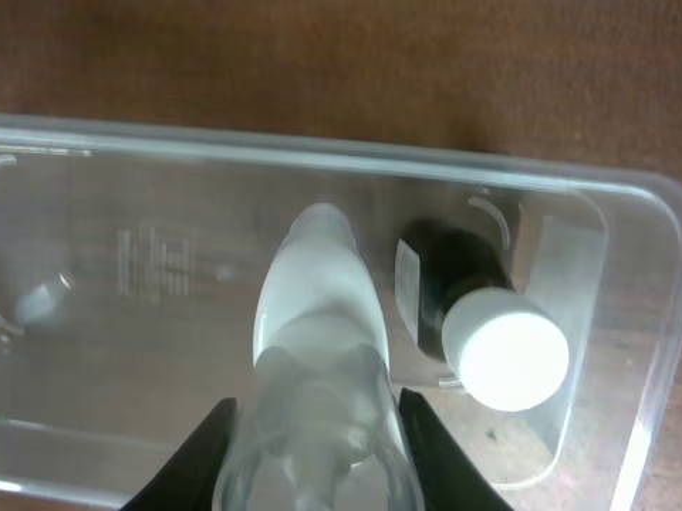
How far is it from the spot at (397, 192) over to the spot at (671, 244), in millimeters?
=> 135 millimeters
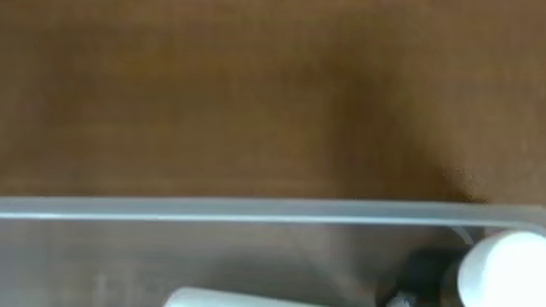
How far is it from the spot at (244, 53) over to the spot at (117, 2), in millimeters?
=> 71 millimeters
